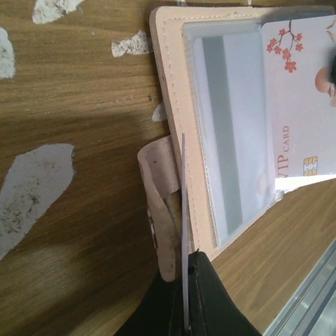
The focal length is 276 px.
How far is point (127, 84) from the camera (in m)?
0.087
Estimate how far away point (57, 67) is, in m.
0.072
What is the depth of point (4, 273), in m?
0.071
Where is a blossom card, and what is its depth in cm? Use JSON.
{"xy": [312, 119], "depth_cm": 14.3}
